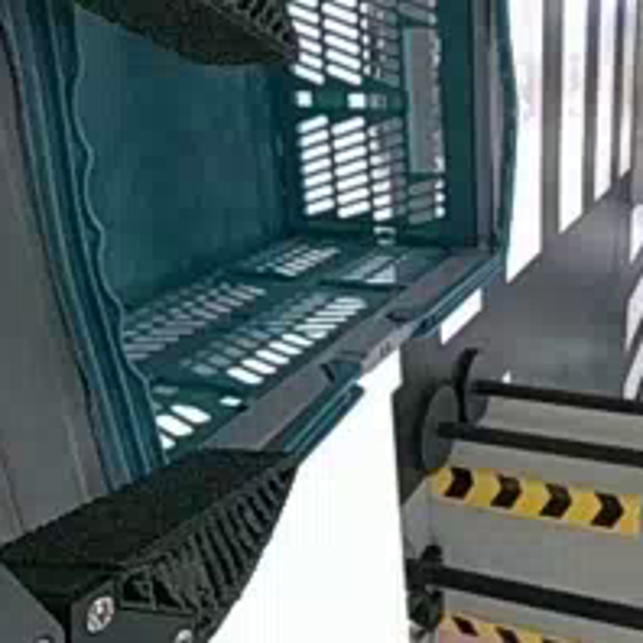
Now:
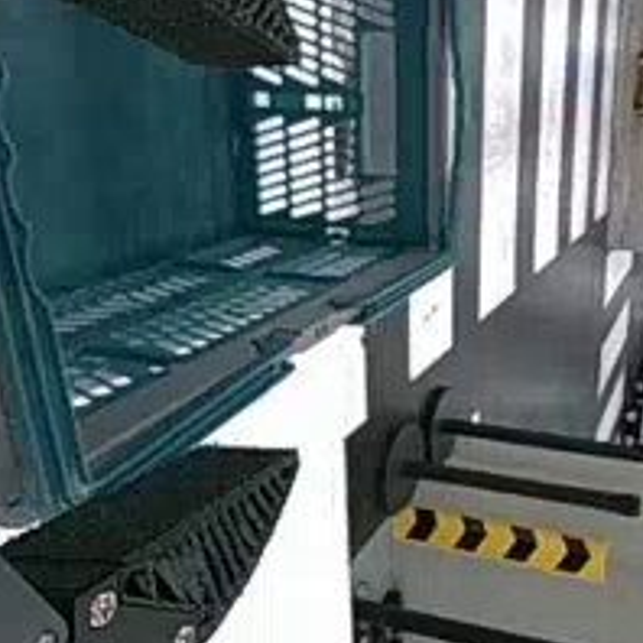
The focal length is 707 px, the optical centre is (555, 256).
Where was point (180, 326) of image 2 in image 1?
[246, 349]
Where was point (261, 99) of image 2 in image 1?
[303, 99]
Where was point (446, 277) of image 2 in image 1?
hidden
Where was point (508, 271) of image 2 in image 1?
[535, 231]
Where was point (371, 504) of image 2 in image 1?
[409, 465]
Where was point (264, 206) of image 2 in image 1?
[310, 206]
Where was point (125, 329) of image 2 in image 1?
[192, 355]
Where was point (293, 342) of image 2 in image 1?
[361, 365]
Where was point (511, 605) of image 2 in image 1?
[547, 559]
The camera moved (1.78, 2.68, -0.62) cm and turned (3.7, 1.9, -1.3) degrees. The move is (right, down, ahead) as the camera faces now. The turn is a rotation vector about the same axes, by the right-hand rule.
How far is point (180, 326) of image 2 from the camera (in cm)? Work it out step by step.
Same point in image 1: (246, 349)
Lens distortion: small
Corrected for the turn = (246, 349) rotated by (-3.7, -1.9, 1.3) degrees = (212, 390)
Parallax in y = 390 - 326 = 64 px
Pixels from centre = 390 - 256 = 134 px
Depth = (focal length * move down - pixels from centre * move ahead) / parallax = (707 * 2.68 - 134 * (-0.62)) / 64 = (1894.76 - (-83.08)) / 64 = 1977.84 / 64 = 30.9 cm
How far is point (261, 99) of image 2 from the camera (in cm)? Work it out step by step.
Same point in image 1: (303, 99)
Lens distortion: small
Corrected for the turn = (303, 99) rotated by (-3.7, -1.9, 1.3) degrees = (283, 139)
Parallax in y = 139 - 99 = 40 px
Pixels from centre = 139 - 256 = -117 px
Depth = (focal length * move down - pixels from centre * move ahead) / parallax = (707 * 2.68 - (-117) * (-0.62)) / 40 = (1894.76 - 72.54) / 40 = 1822.22 / 40 = 45.6 cm
